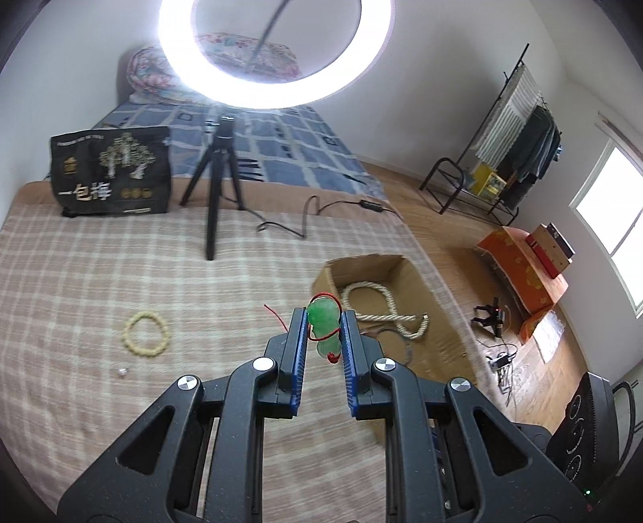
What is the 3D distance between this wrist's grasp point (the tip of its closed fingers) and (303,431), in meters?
0.185

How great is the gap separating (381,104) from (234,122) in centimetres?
155.9

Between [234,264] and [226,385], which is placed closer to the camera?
[226,385]

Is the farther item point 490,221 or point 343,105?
point 490,221

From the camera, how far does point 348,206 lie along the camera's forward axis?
1.880ft

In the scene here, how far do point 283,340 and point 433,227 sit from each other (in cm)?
159.0

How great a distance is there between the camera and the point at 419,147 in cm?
182.3

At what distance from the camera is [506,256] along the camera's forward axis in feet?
4.291

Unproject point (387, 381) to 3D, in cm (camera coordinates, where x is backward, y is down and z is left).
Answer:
(-7.1, 4.1, -2.1)

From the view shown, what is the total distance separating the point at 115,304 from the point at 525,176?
8.150 ft

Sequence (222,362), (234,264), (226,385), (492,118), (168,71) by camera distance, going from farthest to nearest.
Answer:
(492,118) > (168,71) > (234,264) > (222,362) > (226,385)

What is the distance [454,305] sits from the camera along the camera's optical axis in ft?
1.492

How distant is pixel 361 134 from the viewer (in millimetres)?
1623

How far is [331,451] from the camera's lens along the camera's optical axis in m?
0.212

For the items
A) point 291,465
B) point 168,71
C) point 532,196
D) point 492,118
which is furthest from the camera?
point 532,196

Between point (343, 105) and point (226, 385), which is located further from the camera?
point (343, 105)

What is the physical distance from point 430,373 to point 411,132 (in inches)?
73.37

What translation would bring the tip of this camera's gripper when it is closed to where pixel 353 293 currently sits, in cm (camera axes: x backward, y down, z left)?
(-25.3, 2.6, -4.9)

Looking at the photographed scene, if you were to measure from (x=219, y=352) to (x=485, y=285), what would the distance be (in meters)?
1.538

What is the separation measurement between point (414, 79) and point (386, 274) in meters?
1.640

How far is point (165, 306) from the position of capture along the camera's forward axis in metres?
0.258

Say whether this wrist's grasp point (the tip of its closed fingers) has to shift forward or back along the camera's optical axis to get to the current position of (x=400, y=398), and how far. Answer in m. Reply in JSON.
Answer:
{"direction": "back", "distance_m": 0.070}

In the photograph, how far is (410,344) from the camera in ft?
1.167

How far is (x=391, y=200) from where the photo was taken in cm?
151.2

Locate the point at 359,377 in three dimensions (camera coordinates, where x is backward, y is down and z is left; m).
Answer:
(-0.073, 0.040, -0.012)

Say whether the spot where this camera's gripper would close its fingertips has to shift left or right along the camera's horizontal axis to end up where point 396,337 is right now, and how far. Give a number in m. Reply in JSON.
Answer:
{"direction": "right", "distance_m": 0.115}

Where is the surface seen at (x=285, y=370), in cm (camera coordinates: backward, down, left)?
(-7.5, 3.8, 1.2)
